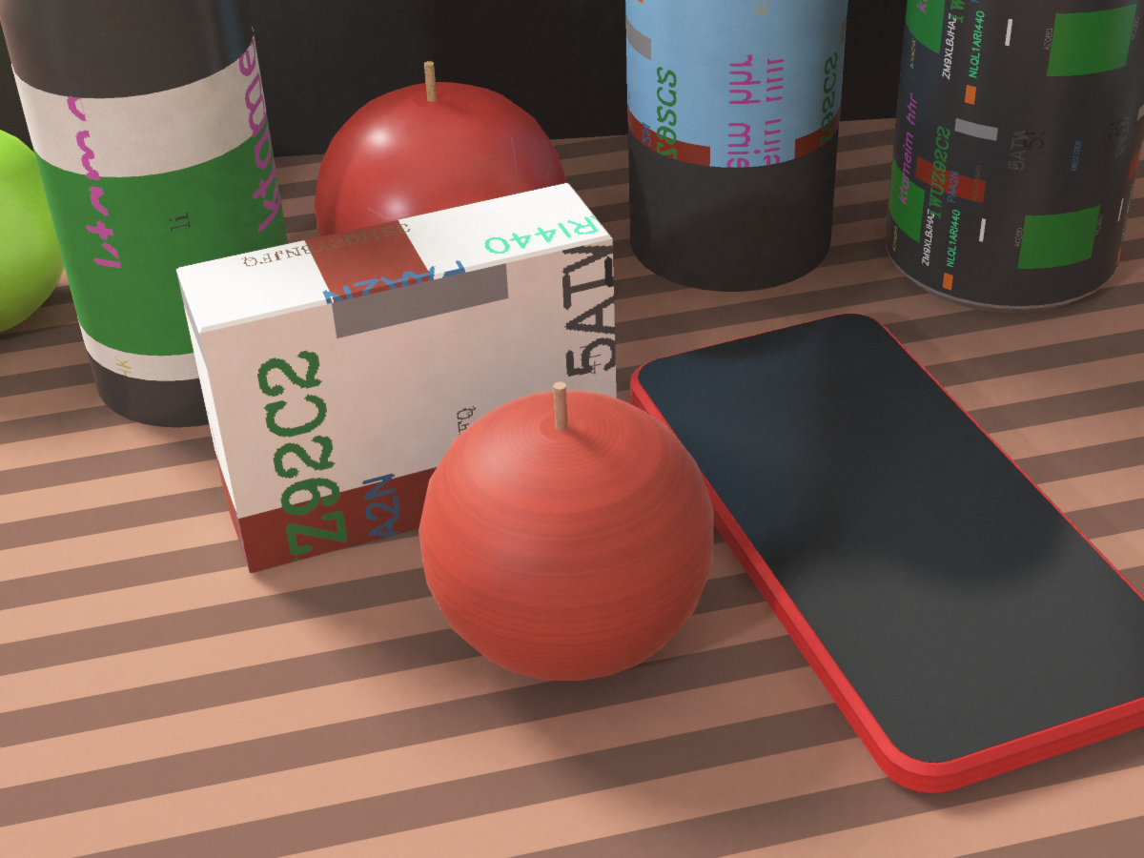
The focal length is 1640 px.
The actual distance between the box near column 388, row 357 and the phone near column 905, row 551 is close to 123 mm.
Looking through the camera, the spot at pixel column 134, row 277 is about 400 mm away.
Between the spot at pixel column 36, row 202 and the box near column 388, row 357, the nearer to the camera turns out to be the box near column 388, row 357.
